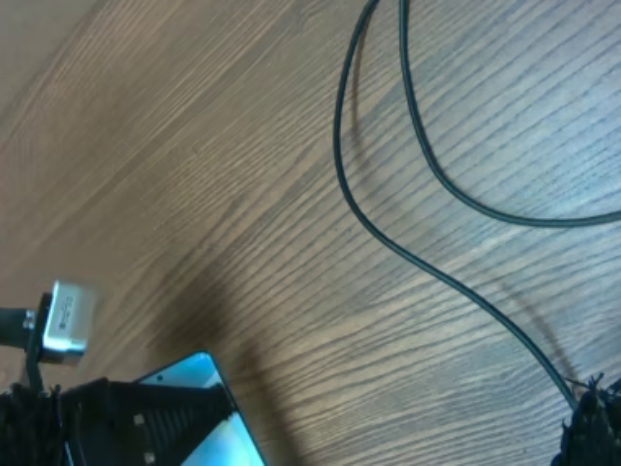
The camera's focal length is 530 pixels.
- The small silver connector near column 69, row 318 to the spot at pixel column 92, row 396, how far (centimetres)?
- 4.9 centimetres
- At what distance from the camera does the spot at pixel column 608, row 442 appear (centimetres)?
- 8.3 centimetres
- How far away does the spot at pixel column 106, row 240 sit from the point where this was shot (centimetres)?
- 49.4 centimetres
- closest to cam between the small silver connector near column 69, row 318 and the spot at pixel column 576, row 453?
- the spot at pixel column 576, row 453
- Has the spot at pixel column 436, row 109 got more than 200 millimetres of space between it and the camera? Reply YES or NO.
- YES
